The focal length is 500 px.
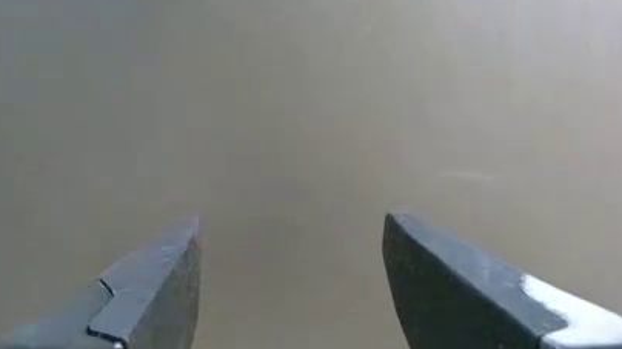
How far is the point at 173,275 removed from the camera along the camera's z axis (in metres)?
0.08

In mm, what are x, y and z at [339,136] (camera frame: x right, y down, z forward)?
(14, -20, 258)

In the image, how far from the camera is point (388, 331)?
254 millimetres

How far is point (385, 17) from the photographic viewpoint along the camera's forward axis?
26.9 centimetres

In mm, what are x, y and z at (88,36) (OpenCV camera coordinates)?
(-112, -70, 239)

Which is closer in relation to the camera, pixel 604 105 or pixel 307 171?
pixel 307 171

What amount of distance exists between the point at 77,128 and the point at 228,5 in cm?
9.9

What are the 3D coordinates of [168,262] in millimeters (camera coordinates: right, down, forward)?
(-23, 14, 79)

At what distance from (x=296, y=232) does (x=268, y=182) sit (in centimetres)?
2.9

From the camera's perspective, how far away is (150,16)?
0.804 feet

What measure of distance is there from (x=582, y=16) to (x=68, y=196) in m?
0.29

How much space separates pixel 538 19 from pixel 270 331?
220mm

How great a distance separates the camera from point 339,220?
0.25 meters

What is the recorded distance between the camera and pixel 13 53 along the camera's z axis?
0.23m

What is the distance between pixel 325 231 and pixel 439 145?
75mm

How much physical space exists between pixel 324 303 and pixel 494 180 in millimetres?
110

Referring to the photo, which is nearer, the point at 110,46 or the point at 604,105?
the point at 110,46

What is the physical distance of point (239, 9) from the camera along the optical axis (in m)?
0.25

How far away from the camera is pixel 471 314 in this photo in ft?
0.25

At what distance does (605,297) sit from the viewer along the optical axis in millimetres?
277

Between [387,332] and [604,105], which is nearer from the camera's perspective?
[387,332]
